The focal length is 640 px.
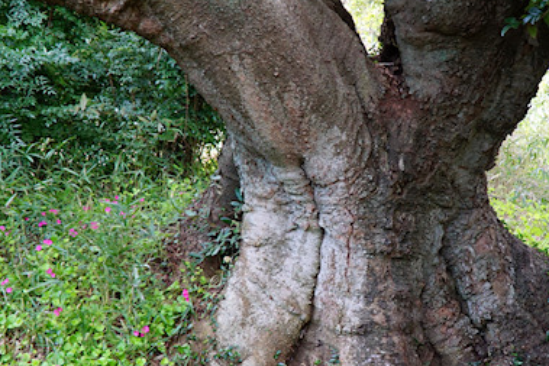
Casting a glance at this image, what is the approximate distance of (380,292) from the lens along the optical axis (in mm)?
3247

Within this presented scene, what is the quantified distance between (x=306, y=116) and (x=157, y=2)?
835 mm

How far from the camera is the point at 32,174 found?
453 centimetres

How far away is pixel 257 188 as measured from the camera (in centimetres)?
338

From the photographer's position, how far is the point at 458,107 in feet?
10.9

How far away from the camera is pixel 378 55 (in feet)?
11.9

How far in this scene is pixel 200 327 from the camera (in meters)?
3.49

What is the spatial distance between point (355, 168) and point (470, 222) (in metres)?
0.95

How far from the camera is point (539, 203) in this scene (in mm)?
6918

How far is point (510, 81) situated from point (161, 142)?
9.38 ft

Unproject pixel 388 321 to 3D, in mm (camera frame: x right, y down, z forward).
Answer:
(584, 706, 3241)

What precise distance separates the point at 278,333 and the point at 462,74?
64.7 inches

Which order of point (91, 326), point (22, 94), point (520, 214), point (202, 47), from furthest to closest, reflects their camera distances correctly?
point (520, 214)
point (22, 94)
point (91, 326)
point (202, 47)

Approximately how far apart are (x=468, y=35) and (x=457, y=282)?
1420 millimetres

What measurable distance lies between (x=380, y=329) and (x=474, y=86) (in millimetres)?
1350

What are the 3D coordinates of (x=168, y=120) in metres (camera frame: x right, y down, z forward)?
(-0.79, -0.47, 4.91)

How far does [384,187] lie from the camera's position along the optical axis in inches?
127

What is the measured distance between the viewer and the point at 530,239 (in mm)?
5439

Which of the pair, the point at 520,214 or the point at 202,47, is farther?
the point at 520,214

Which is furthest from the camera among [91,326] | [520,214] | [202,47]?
[520,214]

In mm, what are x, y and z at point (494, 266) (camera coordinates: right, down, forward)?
(1290, 492, 3691)

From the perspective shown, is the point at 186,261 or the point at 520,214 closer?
the point at 186,261

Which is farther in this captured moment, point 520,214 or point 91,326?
point 520,214
